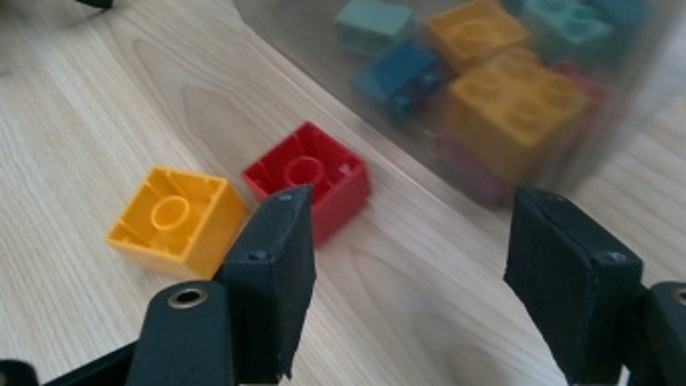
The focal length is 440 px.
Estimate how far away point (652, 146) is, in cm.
16.3
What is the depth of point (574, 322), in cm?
7.5
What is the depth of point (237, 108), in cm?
20.2
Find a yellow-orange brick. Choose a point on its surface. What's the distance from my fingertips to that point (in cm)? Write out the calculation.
Where the fingertips would meet: at (410, 217), depth ≈ 11.2 cm
Yellow-orange brick: at (176, 227), depth ≈ 14.2 cm
Forward = object depth − fingertip depth = 14.2 − 11.2 = 3.0 cm
Right of the fingertips ≈ -7.4 cm
Down from the fingertips ≈ 0.5 cm
Distance = √(forward² + right² + down²) = √(3.0² + (-7.4)² + 0.5²) = 8.0 cm
